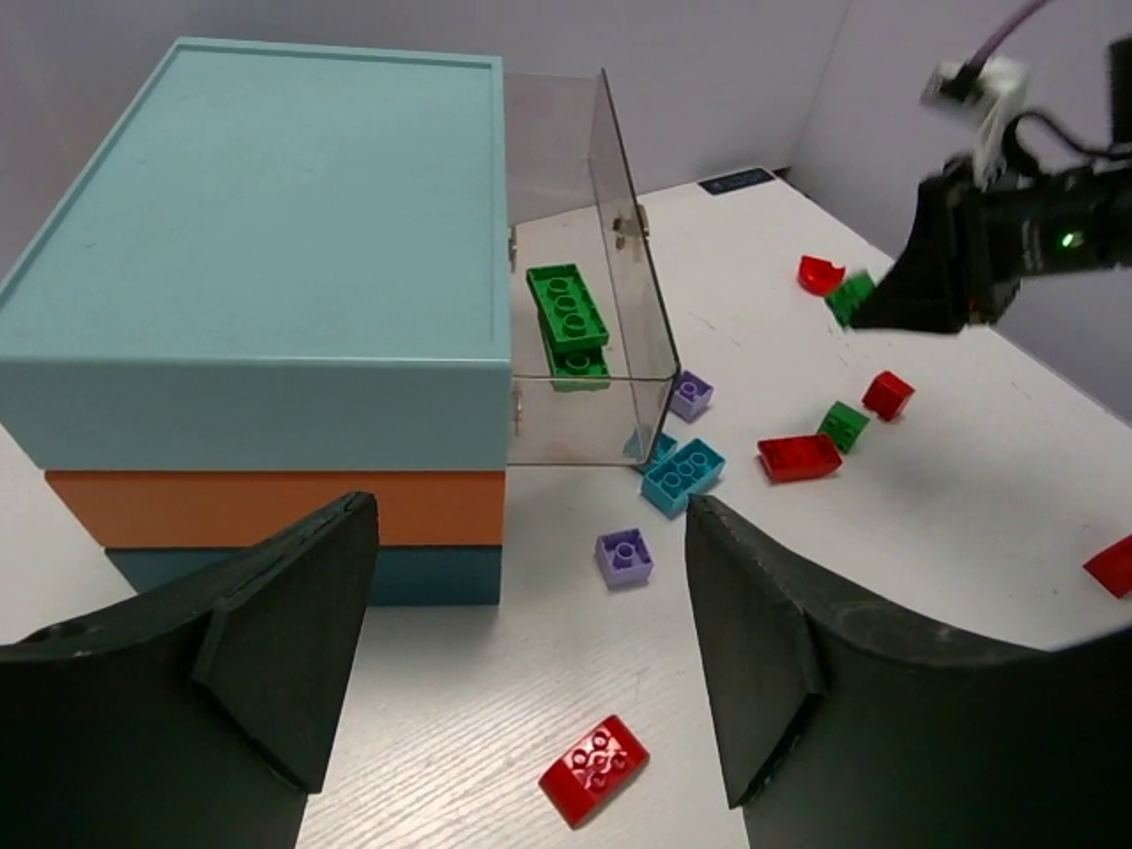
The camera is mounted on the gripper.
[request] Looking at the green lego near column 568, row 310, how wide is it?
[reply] around 3.2 cm
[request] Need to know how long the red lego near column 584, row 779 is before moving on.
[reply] around 5.9 cm
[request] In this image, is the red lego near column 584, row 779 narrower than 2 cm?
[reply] no
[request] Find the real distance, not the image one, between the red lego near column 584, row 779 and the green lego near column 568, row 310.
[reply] around 26.9 cm
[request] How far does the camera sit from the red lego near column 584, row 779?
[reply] around 39.5 cm
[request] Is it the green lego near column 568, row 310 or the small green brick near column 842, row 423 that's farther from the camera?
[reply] the small green brick
